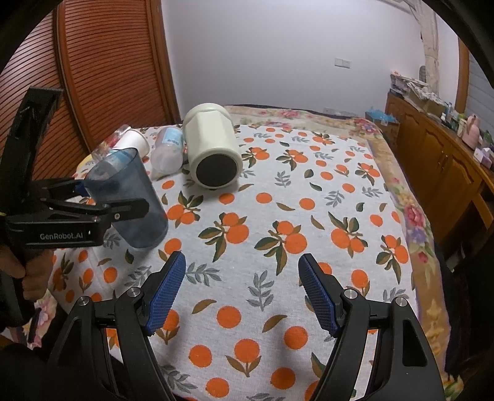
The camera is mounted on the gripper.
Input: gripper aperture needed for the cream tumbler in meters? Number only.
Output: 0.066
